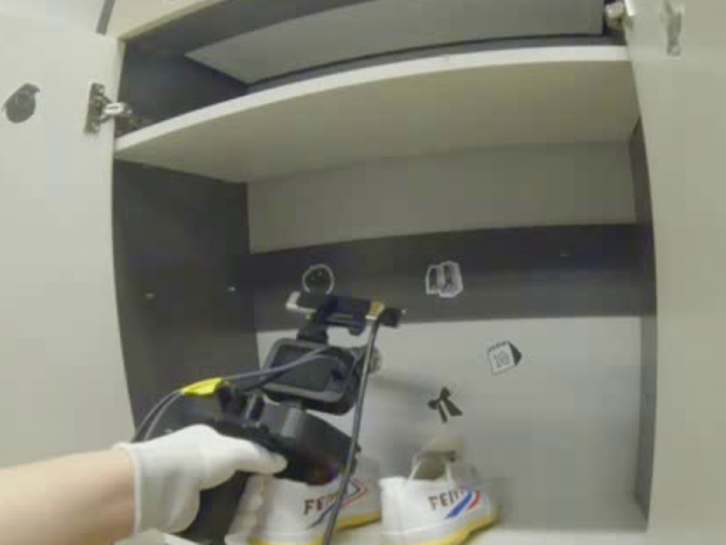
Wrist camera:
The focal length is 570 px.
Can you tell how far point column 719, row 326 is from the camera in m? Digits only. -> 0.205
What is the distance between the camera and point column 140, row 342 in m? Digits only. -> 0.536
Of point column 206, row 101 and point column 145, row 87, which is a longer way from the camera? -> point column 206, row 101
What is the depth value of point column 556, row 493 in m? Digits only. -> 0.592
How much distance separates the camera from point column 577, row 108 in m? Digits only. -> 0.483
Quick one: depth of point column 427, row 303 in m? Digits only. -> 0.674
